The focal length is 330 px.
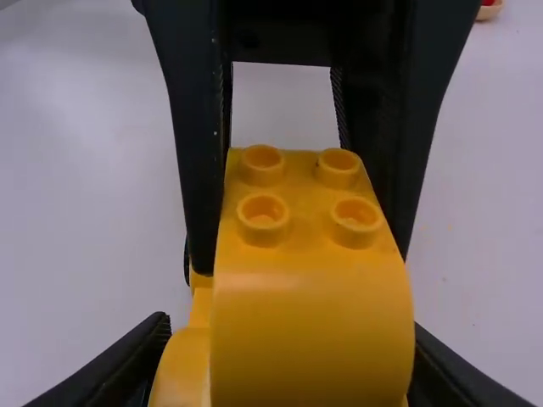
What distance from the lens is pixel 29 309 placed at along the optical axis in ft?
0.373

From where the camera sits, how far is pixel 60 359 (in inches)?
4.06

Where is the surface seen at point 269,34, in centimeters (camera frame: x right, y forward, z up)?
(-0.1, 10.4, 5.5)

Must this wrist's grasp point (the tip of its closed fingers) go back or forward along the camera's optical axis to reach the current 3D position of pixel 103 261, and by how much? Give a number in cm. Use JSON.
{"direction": "forward", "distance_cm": 3.3}

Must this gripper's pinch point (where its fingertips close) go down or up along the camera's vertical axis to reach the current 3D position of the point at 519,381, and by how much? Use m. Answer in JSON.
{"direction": "down", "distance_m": 0.021}

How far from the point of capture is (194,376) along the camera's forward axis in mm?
66

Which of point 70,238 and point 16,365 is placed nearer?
point 16,365

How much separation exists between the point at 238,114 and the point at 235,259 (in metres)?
0.159

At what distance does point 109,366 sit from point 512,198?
18.3 cm

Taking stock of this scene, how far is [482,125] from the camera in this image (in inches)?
8.08

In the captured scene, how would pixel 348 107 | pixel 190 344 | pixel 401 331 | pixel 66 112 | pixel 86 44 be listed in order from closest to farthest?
pixel 401 331, pixel 190 344, pixel 348 107, pixel 66 112, pixel 86 44

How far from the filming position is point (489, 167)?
178 millimetres

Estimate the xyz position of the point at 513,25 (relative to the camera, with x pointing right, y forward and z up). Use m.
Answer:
(0.245, 0.335, 0.185)

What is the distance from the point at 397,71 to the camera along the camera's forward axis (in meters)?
0.063

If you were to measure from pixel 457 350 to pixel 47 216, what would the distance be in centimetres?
16.7

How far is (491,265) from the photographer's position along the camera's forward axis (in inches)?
5.31

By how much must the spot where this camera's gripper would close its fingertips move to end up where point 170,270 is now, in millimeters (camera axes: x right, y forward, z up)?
(-39, 32, 11)

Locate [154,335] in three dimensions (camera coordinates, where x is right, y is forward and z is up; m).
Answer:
(-0.029, 0.082, -0.032)

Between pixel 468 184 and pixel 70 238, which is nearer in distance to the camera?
pixel 70 238

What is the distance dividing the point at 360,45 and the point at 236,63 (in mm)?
181

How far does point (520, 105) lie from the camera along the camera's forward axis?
22.5 centimetres

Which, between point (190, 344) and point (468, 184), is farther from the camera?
point (468, 184)

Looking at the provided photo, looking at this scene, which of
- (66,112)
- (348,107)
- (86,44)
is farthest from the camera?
(86,44)

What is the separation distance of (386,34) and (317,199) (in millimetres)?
38

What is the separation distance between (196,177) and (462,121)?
20.4 cm

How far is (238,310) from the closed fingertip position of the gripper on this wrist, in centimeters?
4.9

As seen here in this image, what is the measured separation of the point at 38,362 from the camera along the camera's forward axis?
10.3cm
